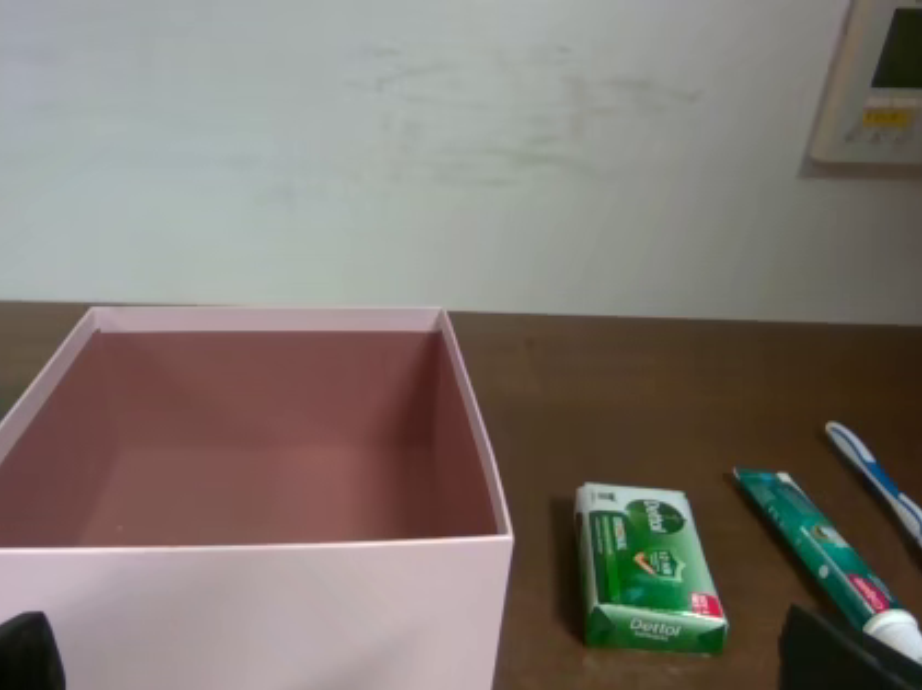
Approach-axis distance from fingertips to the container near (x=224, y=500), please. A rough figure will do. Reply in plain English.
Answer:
The approach-axis offset between the TCP and the container near (x=224, y=500) is 0.26 m.
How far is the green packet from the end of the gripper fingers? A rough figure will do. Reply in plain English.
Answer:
The green packet is located 0.24 m from the end effector's fingertips.
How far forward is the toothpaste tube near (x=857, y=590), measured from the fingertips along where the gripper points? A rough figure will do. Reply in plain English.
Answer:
The fingertips would draw level with the toothpaste tube near (x=857, y=590) after a forward move of 0.18 m.
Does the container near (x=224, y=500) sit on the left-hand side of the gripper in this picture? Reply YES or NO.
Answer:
YES.
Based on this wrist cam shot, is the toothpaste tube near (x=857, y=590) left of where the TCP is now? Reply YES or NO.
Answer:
NO.
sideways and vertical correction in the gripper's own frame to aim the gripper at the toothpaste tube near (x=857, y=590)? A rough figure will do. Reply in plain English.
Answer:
Aligning the claw with the toothpaste tube near (x=857, y=590) in the end effector's frame takes 0.20 m to the right and 0.14 m down.
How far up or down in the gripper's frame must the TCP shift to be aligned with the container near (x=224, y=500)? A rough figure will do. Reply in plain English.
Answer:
The up/down move of the end effector in its own frame that lines it up with the container near (x=224, y=500) is 0.15 m down.
